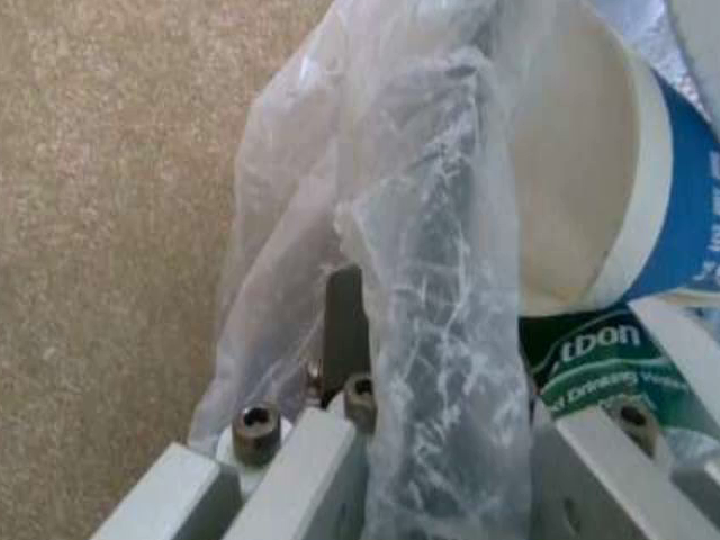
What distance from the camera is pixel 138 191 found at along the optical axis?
1.146 feet

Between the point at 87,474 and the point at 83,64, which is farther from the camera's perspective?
the point at 83,64

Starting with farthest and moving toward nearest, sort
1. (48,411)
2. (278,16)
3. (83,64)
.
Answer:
(278,16)
(83,64)
(48,411)

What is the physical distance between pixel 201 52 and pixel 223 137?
0.050 meters

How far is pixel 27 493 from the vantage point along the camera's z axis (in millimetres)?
296

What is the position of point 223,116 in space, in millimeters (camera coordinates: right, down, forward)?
(-96, -80, 380)

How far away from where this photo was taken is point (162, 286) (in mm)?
343

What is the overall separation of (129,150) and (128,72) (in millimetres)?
42

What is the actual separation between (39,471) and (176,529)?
28.0 cm

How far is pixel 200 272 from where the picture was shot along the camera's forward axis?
13.92 inches

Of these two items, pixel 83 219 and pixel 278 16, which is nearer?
pixel 83 219

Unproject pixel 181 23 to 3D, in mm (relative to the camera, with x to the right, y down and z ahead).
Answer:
(-126, -131, 382)

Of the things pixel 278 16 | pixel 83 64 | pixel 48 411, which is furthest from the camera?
pixel 278 16

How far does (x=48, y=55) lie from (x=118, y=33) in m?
0.045

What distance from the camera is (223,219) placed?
36.6 centimetres

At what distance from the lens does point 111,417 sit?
0.319 meters

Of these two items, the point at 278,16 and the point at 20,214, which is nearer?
the point at 20,214

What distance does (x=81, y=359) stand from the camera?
0.318 meters

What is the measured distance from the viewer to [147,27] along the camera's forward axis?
0.373m

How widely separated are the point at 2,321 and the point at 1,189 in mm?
60

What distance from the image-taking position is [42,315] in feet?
1.034

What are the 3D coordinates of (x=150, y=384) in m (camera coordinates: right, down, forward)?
(-0.127, 0.052, 0.330)

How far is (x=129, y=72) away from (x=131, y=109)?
0.067ft
